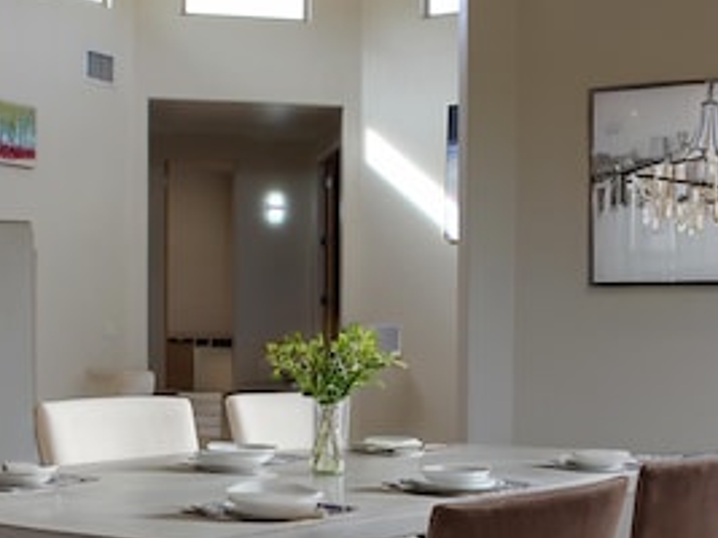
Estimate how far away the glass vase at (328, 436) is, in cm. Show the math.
Opposite edges: (330, 401), (330, 476)
Actual size ≈ 18.1 cm
Apparent size = 476 - 401 = 75 px
Focal length ≈ 1330 px
Distance from the camera = focal length × actual size / apparent size = 1330 × 18.1 / 75 = 321.0 cm
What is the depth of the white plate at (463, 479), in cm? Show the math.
Opposite edges: (415, 479), (498, 479)
Actual size ≈ 17.9 cm
Apparent size = 498 - 415 = 83 px
Distance from the camera = focal length × actual size / apparent size = 1330 × 17.9 / 83 = 286.8 cm
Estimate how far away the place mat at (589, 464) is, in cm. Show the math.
Opposite edges: (544, 461), (638, 463)
Actual size ≈ 24.5 cm
Apparent size = √((638 - 544)² + (463 - 461)²) = 94 px
Distance from the camera = focal length × actual size / apparent size = 1330 × 24.5 / 94 = 346.6 cm
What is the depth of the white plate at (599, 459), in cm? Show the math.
Opposite edges: (564, 461), (634, 461)
Actual size ≈ 18.4 cm
Apparent size = 634 - 564 = 70 px
Distance from the camera = focal length × actual size / apparent size = 1330 × 18.4 / 70 = 349.6 cm
